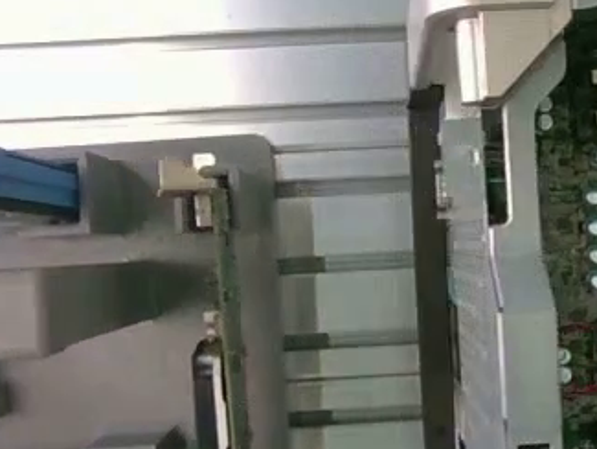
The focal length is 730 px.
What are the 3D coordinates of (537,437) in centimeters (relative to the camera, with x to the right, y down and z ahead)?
(6.9, 6.2, 20.2)

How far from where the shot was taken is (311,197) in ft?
1.25

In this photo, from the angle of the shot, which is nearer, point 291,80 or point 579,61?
point 579,61

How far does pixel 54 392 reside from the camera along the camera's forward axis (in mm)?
385

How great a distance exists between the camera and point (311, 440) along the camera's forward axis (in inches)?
14.90

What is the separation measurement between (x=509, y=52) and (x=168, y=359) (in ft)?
0.80

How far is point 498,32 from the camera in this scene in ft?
0.69

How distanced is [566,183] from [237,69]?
0.590 ft

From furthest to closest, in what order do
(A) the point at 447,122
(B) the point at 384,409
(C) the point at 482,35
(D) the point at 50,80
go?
(D) the point at 50,80
(B) the point at 384,409
(A) the point at 447,122
(C) the point at 482,35

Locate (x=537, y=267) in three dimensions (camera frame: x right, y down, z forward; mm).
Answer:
(73, 13, 213)

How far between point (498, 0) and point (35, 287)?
0.17 meters

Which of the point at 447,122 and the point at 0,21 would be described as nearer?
the point at 447,122

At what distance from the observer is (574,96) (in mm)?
345

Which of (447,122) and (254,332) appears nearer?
(447,122)

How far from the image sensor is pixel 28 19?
402mm

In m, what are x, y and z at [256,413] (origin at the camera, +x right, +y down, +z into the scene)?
(-0.021, 0.096, 0.375)

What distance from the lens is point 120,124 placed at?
1.294 feet

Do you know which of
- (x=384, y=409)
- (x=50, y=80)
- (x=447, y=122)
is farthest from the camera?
(x=50, y=80)

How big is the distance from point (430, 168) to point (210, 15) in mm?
143

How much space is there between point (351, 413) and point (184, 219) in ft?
0.43

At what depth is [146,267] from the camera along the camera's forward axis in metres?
0.38

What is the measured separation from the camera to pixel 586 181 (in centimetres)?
34.6

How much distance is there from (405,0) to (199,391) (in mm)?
222
